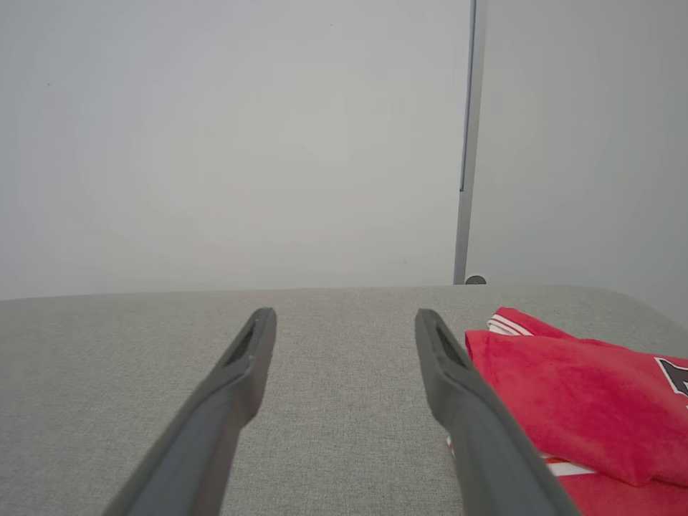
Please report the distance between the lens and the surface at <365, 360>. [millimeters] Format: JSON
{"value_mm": 344}
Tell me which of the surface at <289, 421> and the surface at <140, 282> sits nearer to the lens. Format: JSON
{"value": "surface at <289, 421>"}
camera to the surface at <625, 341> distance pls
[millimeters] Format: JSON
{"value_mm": 368}
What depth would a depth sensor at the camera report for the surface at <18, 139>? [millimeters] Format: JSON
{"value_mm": 690}
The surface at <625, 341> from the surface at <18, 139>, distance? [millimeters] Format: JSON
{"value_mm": 1065}
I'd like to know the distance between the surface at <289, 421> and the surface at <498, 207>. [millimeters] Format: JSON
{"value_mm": 600}
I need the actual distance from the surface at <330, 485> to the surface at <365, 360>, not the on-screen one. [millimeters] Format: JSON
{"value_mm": 124}
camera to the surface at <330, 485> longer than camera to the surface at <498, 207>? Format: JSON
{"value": false}
